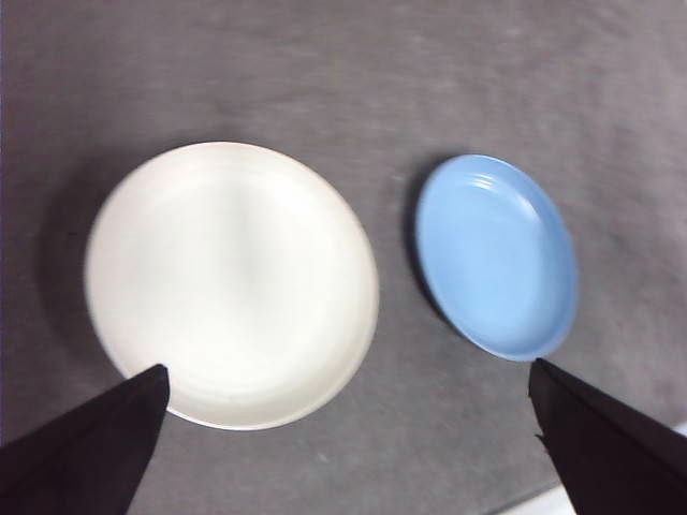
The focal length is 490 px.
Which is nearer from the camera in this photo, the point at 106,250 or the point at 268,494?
the point at 106,250

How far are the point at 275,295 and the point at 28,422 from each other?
16.9 centimetres

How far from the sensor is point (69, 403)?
0.957ft

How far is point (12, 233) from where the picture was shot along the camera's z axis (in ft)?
0.987

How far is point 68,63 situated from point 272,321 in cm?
23.1

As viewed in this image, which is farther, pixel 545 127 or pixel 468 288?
pixel 545 127

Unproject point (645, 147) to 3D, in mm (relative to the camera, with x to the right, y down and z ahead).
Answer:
(421, -159, 702)

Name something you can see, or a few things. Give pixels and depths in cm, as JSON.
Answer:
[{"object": "white plate", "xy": [231, 283], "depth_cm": 35.6}, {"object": "blue plate", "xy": [496, 256], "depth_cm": 48.9}]

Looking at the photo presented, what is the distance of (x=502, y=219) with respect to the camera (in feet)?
1.663

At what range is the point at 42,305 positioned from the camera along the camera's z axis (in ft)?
0.980

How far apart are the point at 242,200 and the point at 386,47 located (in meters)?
0.242

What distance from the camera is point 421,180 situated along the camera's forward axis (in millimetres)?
474

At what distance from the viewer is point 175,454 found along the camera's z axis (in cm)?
31.2

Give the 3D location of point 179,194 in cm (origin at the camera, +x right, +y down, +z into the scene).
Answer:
(-12.3, -4.6, 35.1)

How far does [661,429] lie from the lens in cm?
8.5

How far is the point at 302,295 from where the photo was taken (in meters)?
0.380

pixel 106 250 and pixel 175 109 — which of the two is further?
pixel 175 109

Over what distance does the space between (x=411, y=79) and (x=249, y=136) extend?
0.652ft
